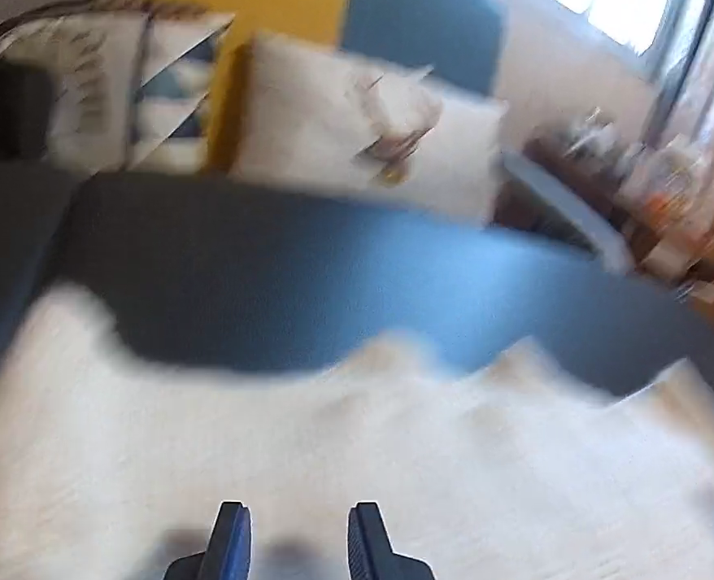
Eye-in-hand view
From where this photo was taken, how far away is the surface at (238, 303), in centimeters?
Somewhere near 28.7 centimeters.
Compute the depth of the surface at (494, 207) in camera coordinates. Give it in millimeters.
Maybe 1569 millimeters.
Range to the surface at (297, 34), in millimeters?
Looks like 844 millimeters.
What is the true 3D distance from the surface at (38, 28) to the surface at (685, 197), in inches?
I get 66.1 inches.
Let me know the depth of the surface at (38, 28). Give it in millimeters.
I'd say 615 millimeters.
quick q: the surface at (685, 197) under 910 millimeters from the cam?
No
